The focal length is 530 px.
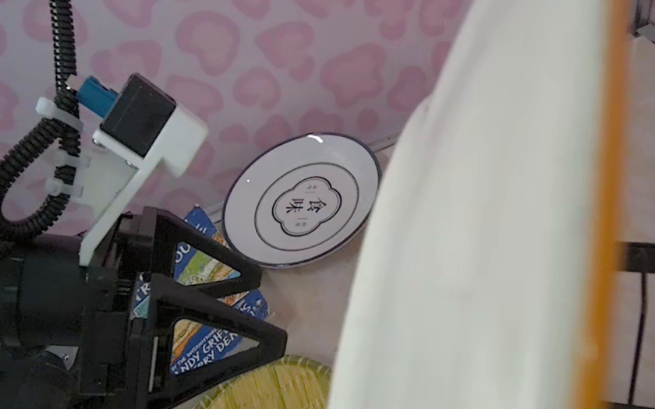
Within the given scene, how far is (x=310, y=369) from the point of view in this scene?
1.578 ft

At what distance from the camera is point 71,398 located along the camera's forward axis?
44.0 cm

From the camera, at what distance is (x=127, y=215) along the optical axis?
0.335 meters

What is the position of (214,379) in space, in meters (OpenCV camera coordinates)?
(-0.058, 0.087, 0.270)

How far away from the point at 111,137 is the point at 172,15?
37.5 cm

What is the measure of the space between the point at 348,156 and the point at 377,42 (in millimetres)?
142

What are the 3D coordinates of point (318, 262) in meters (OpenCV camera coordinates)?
(-0.008, 0.064, 0.583)

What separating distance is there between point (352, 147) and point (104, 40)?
0.299 m

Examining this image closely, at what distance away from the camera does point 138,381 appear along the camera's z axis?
0.247m

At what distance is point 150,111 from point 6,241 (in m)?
0.097

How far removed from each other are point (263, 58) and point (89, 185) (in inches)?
16.20

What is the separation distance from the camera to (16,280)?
26.6cm

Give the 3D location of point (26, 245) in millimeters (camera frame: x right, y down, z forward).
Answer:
(-155, 21, 277)

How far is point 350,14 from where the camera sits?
2.124 feet

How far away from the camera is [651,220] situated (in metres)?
0.496

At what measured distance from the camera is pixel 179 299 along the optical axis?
9.72 inches

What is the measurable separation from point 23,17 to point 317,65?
32.0cm

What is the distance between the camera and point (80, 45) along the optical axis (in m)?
0.596
